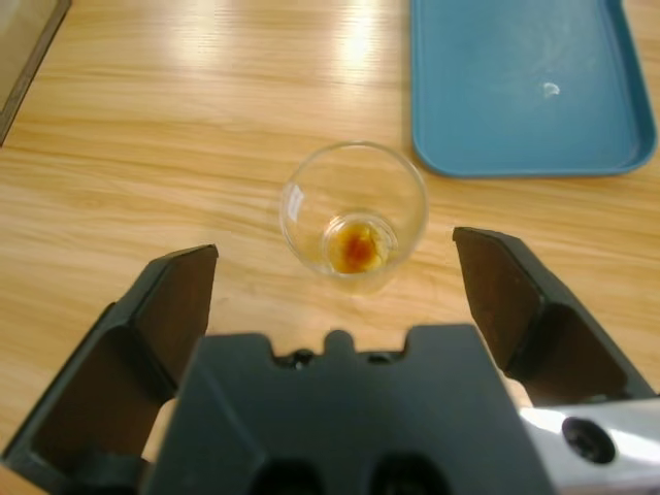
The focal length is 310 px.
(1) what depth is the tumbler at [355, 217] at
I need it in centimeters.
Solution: 23.7 cm
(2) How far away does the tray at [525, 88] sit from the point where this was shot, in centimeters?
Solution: 23.8 cm
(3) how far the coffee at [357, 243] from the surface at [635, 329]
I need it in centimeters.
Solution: 19.2 cm
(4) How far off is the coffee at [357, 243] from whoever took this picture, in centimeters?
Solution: 23.2 cm
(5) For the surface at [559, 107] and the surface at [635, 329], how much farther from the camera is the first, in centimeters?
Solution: 3.6 cm
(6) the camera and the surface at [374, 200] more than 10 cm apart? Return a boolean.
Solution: true
